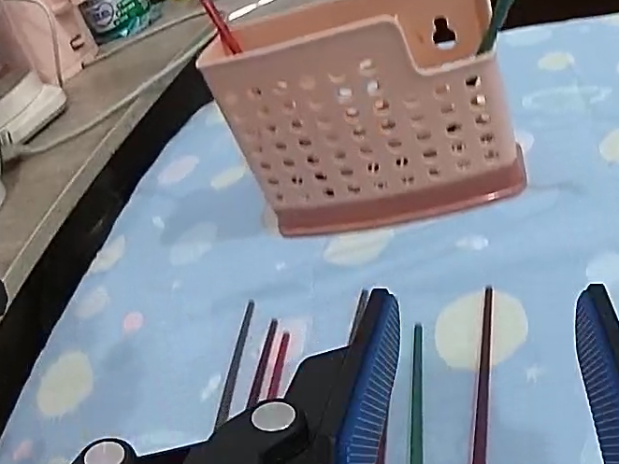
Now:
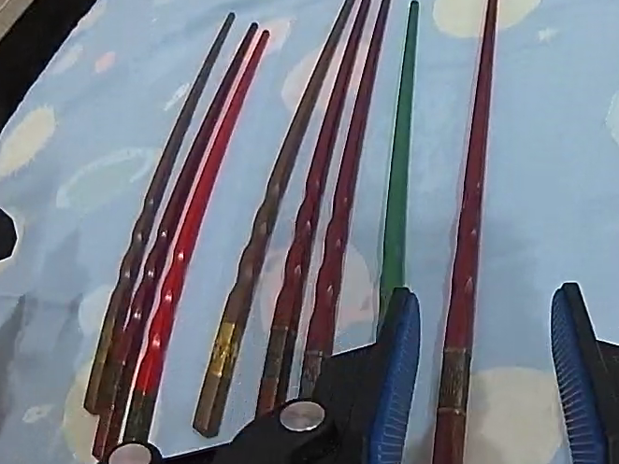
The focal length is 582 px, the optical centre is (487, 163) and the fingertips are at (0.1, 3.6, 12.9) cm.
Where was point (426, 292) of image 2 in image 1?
out of view
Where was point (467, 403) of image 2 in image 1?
out of view
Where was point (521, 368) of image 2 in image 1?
out of view
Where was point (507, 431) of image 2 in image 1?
out of view
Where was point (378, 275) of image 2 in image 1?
out of view
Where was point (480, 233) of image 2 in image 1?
out of view
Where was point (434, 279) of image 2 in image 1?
out of view
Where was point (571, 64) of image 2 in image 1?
[555, 406]
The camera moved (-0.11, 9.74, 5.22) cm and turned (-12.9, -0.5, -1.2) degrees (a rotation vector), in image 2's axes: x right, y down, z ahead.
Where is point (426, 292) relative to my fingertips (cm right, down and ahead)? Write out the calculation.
In image 1: out of view, so can't triangulate
Depth by eye ≈ 17.9 cm
Right of the camera = (x - centre x) · depth / focal length = (426 - 487) · 17.9 / 582 = -1.9 cm
Down from the camera = (y - centre y) · depth / focal length = (292 - 163) · 17.9 / 582 = 4.0 cm
From the fingertips = (right, down, depth) - fingertips = (-1.9, 4.0, 17.9) - (0.1, 3.6, 12.9) = (-2.0, 0.4, 5.0) cm
Would closing now pinch that exact spot? no
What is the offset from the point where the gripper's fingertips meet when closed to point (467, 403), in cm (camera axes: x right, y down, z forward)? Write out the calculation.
In image 1: out of view, so can't triangulate
Depth by eye ≈ 15.3 cm
Right of the camera ≈ -0.6 cm
Down from the camera ≈ 6.7 cm
From the fingertips = (right, down, depth) - fingertips = (-0.6, 6.7, 15.3) - (0.1, 3.6, 12.9) = (-0.7, 3.1, 2.4) cm
Would closing now pinch that exact spot? no
